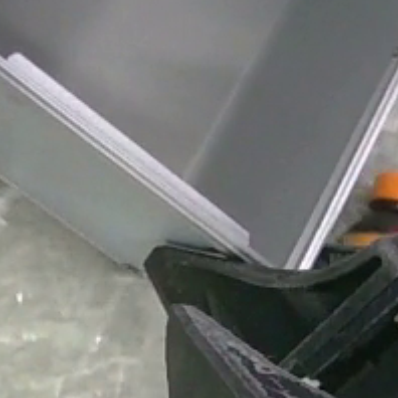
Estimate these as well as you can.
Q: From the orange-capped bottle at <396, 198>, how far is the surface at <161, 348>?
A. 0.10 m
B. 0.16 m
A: B.
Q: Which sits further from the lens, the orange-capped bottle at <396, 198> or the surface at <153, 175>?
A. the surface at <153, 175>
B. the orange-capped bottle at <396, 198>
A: B.
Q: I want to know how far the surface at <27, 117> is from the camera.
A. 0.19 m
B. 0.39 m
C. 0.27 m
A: C.
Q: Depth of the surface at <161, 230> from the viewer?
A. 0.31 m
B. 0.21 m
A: A.
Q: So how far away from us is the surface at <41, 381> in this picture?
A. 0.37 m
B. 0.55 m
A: A.
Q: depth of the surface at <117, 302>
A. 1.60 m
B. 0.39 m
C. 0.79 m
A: B.
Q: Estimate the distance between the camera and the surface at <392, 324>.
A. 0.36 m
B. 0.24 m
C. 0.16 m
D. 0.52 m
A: B.
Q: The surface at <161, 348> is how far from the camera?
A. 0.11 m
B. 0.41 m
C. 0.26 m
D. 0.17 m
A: B.
